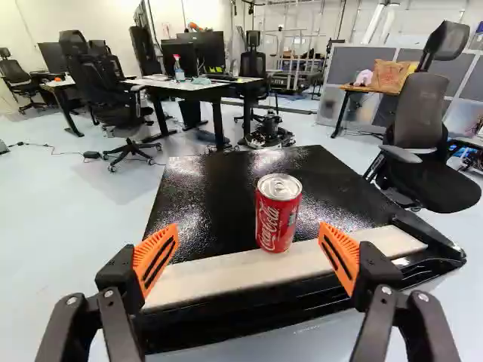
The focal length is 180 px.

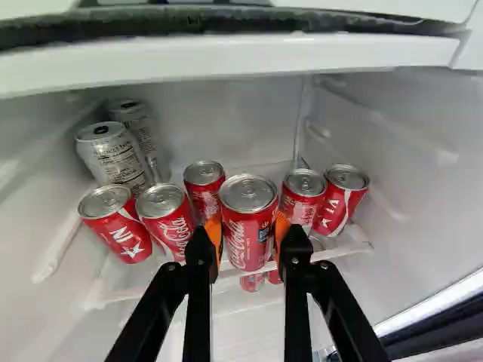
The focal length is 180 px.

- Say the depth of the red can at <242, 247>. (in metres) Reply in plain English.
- That's 0.177 meters.
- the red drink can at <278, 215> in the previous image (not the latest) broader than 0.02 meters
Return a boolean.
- true
